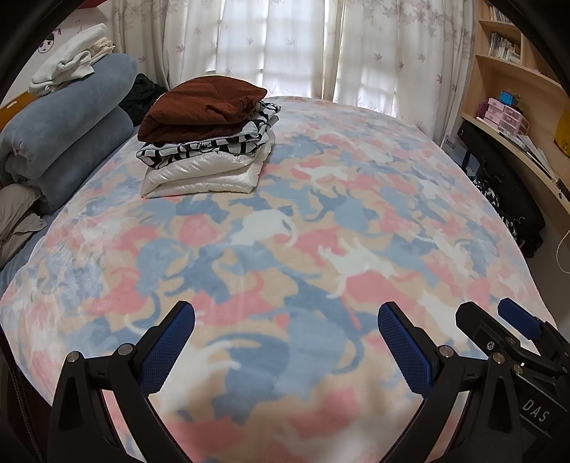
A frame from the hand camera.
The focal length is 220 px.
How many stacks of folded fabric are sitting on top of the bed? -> There is one stack of folded fabric on the bed.
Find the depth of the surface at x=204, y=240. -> 35.4 cm
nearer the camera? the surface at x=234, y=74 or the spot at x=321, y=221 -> the spot at x=321, y=221
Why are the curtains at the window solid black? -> The curtains aren't black; they are white or cream and let light through.
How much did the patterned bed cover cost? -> Can't tell from the photo.
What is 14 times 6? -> 84
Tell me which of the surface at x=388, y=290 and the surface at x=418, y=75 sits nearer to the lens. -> the surface at x=388, y=290
